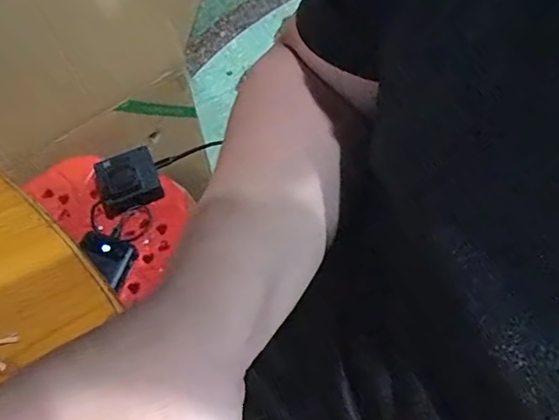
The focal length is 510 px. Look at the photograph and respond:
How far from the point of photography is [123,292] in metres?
0.643

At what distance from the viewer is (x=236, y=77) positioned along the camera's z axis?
141.3 cm

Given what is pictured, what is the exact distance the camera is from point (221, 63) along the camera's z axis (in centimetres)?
140.6

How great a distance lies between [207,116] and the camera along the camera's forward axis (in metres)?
1.313

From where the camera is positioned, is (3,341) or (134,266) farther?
(134,266)

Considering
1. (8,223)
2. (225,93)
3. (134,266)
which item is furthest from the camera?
(225,93)

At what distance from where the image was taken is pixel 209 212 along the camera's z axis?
9.22 inches

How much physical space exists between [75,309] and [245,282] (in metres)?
0.187

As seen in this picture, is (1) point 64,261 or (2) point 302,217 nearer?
(2) point 302,217

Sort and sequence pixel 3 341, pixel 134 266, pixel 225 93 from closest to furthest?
pixel 3 341 → pixel 134 266 → pixel 225 93

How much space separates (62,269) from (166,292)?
197mm

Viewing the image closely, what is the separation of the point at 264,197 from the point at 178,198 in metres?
0.478

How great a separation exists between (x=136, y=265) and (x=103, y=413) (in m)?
0.507

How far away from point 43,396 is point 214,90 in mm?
1272

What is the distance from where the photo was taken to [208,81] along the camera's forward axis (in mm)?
1371

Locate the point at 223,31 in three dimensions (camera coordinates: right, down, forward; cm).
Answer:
(-15.9, -50.3, 143.8)

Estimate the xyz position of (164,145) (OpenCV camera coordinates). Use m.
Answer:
(-0.211, -0.117, 0.932)

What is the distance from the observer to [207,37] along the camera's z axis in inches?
55.79

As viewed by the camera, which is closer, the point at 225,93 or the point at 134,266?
the point at 134,266

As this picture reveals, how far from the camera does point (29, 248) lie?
36.6cm

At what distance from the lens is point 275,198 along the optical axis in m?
0.259

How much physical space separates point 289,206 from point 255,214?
0.026 m

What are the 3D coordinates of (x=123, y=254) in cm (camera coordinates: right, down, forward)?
(-19.6, 5.6, 63.9)
